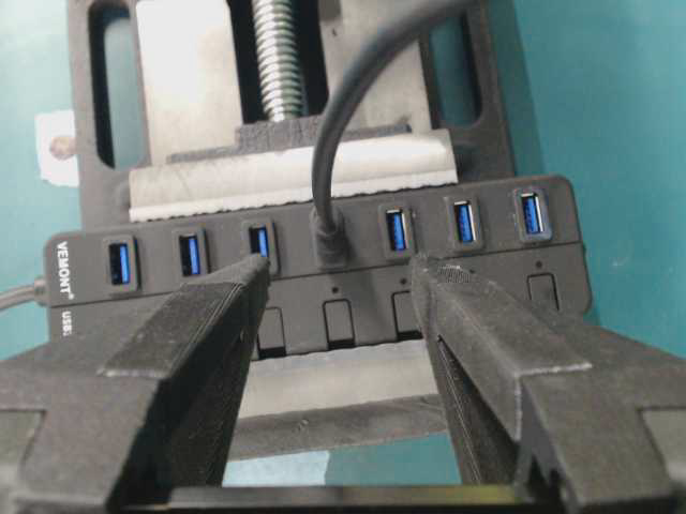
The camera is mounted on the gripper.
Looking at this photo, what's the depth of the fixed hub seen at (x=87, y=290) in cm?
20.7 cm

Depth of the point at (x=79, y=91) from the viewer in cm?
26.7 cm

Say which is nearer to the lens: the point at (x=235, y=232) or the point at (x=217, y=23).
The point at (x=235, y=232)

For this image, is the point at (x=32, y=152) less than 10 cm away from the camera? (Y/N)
N

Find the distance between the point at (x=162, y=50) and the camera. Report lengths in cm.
24.6 cm

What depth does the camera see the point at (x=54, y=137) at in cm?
27.4 cm

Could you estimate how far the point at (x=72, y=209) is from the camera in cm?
27.0 cm

